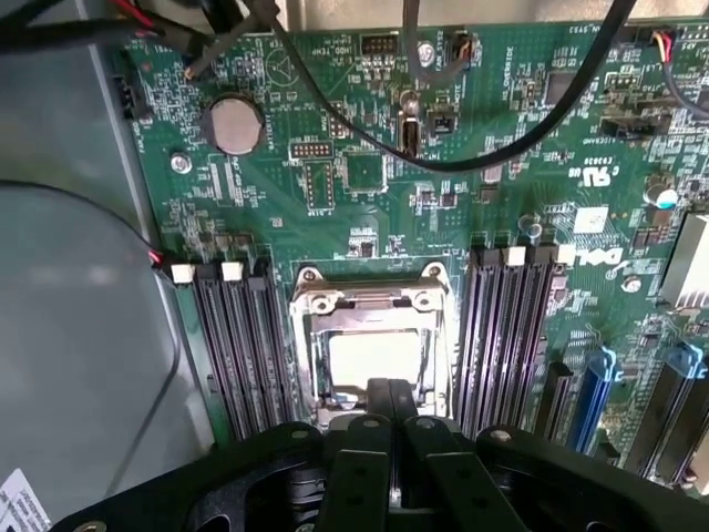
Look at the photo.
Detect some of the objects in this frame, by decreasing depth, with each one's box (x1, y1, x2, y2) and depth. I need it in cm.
1. black RAM slot: [656, 379, 709, 483], 24.0 cm
2. black RAM slot: [624, 364, 692, 477], 22.5 cm
3. black RAM slot: [534, 361, 573, 441], 22.4 cm
4. blue expansion slot: [566, 346, 623, 453], 20.9 cm
5. black RAM slot: [456, 246, 556, 436], 20.5 cm
6. silver CPU socket: [290, 262, 455, 426], 20.4 cm
7. green motherboard: [122, 20, 709, 466], 17.9 cm
8. black cable: [247, 0, 636, 173], 16.0 cm
9. black cable: [402, 0, 470, 88], 15.8 cm
10. black cable: [0, 178, 160, 253], 15.6 cm
11. black cable: [661, 61, 709, 120], 14.1 cm
12. black cable: [185, 16, 258, 80], 12.7 cm
13. black cable: [142, 10, 213, 58], 12.2 cm
14. black cable: [0, 19, 152, 54], 8.7 cm

